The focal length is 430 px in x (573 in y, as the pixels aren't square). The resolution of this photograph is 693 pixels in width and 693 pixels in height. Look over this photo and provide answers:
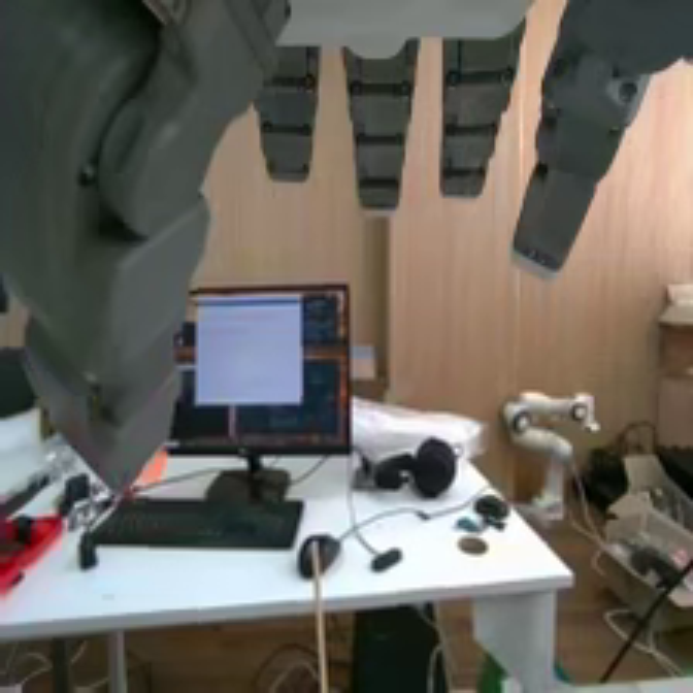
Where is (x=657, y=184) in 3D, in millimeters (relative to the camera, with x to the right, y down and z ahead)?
(2086, -826, 2859)

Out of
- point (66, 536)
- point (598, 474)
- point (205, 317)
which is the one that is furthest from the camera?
point (598, 474)

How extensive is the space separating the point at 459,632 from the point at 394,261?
152.1 cm

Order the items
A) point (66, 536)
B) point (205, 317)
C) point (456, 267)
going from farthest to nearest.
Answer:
1. point (456, 267)
2. point (205, 317)
3. point (66, 536)

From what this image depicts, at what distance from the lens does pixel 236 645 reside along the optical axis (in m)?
1.830

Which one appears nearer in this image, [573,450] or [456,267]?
[456,267]

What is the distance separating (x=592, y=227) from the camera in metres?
2.822

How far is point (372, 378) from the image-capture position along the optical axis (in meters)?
2.604

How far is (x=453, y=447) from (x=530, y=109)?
83.60 inches

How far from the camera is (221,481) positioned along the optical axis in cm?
111.6

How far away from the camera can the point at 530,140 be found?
2610 millimetres

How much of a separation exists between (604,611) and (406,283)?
63.66 inches

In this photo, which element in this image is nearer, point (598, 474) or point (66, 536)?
point (66, 536)

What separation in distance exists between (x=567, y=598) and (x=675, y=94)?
259.6 cm

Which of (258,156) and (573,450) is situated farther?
(573,450)

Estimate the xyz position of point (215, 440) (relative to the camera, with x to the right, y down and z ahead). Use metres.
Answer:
(-0.345, 0.183, 1.074)

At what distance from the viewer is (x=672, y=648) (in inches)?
70.89

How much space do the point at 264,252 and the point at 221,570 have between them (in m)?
2.056

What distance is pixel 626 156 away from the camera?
2819mm

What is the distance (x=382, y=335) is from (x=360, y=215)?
605 mm

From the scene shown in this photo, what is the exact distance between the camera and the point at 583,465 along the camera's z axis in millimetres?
2951

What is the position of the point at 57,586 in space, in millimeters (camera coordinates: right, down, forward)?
(-531, 329, 759)

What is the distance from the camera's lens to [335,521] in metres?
0.954
